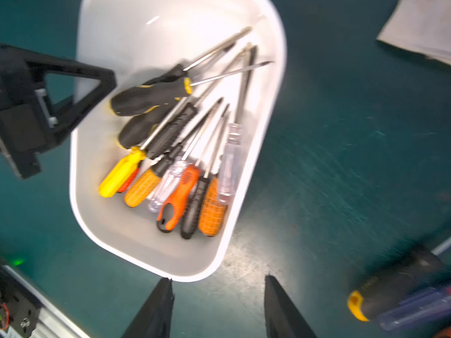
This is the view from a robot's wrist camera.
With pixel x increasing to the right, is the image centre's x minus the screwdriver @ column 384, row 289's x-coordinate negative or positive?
negative

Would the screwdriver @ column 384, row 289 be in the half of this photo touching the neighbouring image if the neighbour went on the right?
yes

